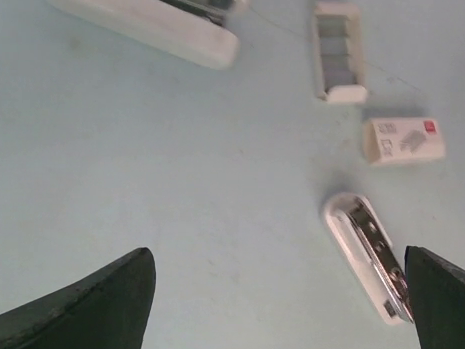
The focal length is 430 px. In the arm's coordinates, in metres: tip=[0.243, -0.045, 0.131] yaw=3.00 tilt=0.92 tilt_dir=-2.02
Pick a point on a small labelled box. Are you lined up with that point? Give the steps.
Small labelled box: pixel (404, 139)
Going straight down, the gripper lands at: (206, 231)
Error right in the image: about 0.131 m
Error up in the image: about 0.059 m
Image right, in the arm's axes = (cos(yaw), sin(yaw)) = (cos(3.00), sin(3.00)) = (-0.990, 0.141)
Image up, in the arm's axes = (-sin(yaw), cos(yaw)) = (-0.141, -0.990)
Move = error right * image right + error up * image up = 0.131 * (-0.990, 0.141) + 0.059 * (-0.141, -0.990) = (-0.138, -0.040) m
Goal = tip + move = (0.243, -0.045) + (-0.138, -0.040) = (0.105, -0.085) m
Distance to move = sqrt((-0.138)^2 + (-0.040)^2) = 0.144 m
Lined up (within 0.02 m)? 0.144 >= 0.02, so no
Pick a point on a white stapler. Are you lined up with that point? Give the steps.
White stapler: pixel (165, 3)
Going straight down, the gripper lands at: (206, 231)
Error right in the image: about -0.027 m
Error up in the image: about 0.123 m
Image right, in the arm's axes = (cos(yaw), sin(yaw)) = (cos(3.00), sin(3.00)) = (-0.990, 0.141)
Image up, in the arm's axes = (-sin(yaw), cos(yaw)) = (-0.141, -0.990)
Move = error right * image right + error up * image up = -0.027 * (-0.990, 0.141) + 0.123 * (-0.141, -0.990) = (0.009, -0.126) m
Goal = tip + move = (0.243, -0.045) + (0.009, -0.126) = (0.252, -0.171) m
Distance to move = sqrt(0.009^2 + (-0.126)^2) = 0.126 m
Lined up (within 0.02 m)? 0.126 >= 0.02, so no
